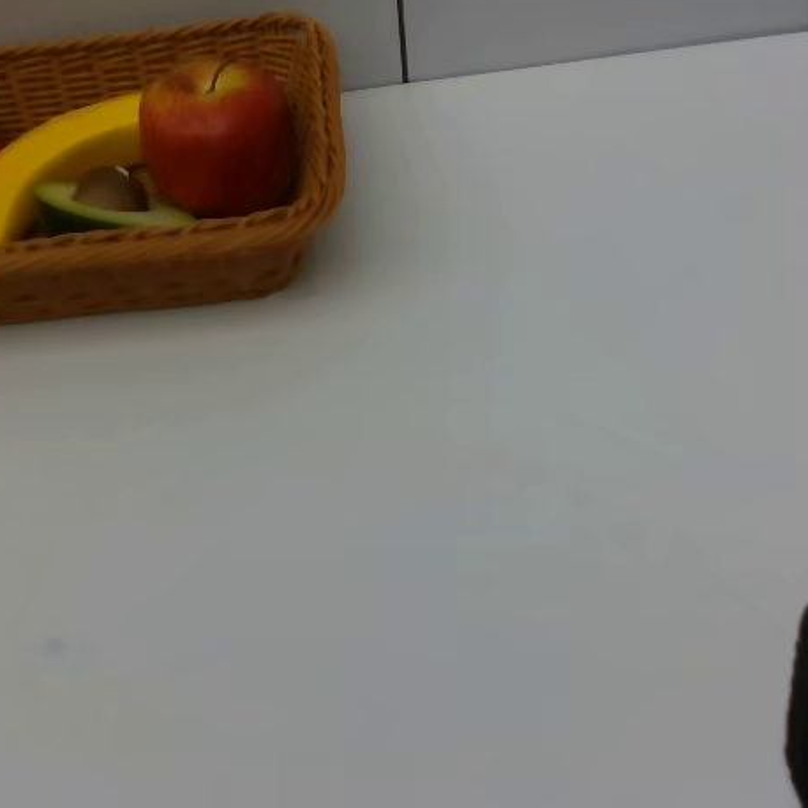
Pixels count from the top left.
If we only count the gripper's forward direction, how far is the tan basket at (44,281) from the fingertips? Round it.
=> 0.39 metres
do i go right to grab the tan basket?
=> No
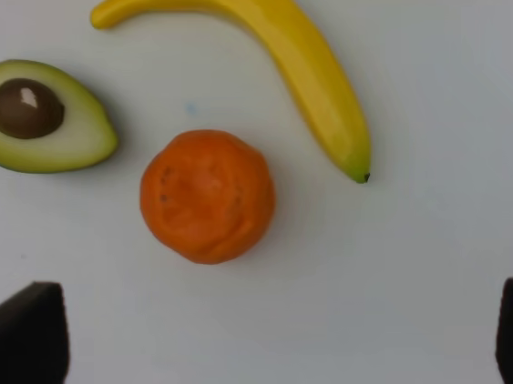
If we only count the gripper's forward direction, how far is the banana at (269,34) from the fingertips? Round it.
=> 0.22 metres
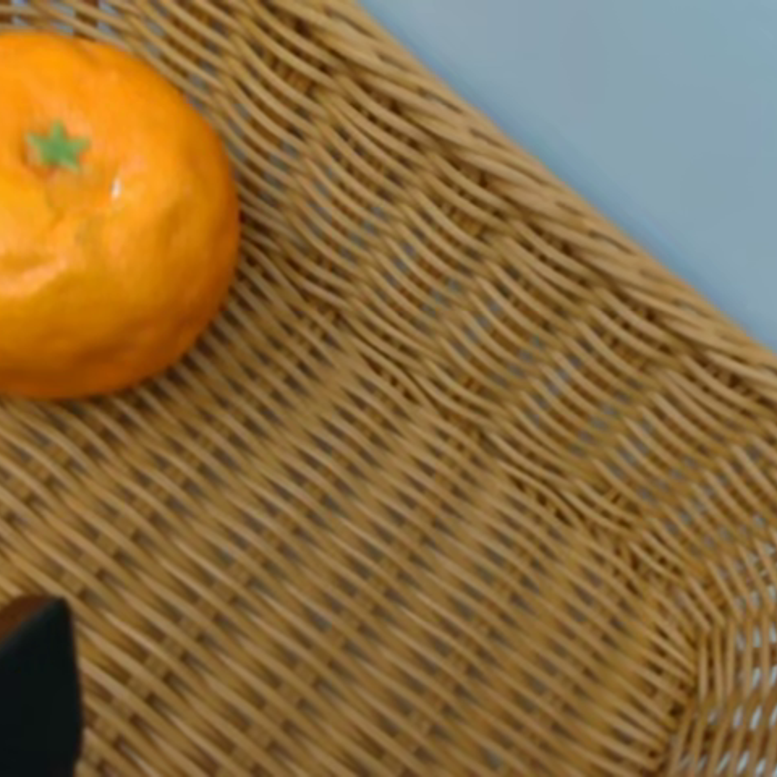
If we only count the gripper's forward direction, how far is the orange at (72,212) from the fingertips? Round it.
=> 0.08 metres
